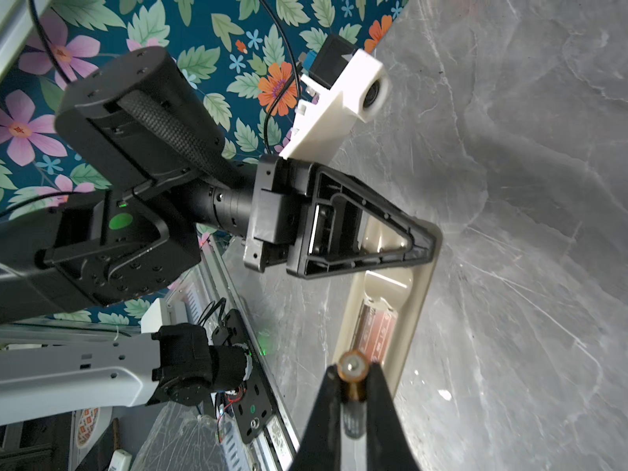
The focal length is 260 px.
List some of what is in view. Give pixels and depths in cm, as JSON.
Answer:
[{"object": "held battery", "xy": [351, 367], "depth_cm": 8.5}]

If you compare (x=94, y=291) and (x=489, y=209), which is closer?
(x=94, y=291)

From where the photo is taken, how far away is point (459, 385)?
0.272 meters

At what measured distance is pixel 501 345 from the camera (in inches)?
10.14

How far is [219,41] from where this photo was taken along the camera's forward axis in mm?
498

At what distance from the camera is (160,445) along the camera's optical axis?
0.539 metres

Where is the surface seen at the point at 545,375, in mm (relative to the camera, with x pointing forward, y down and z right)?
(228, 127, 223)

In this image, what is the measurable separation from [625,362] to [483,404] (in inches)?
4.98

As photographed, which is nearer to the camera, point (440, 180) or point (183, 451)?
point (440, 180)

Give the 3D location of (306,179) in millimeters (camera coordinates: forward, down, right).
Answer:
(154, -31, -3)

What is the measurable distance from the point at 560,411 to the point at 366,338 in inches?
8.38

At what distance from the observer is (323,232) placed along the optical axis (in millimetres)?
166

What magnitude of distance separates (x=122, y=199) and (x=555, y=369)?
1.280ft

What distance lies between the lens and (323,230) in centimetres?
16.6

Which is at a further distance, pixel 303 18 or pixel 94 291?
pixel 303 18

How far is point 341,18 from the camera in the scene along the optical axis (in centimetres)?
55.8

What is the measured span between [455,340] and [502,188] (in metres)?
0.185

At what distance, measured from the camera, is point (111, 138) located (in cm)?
15.6
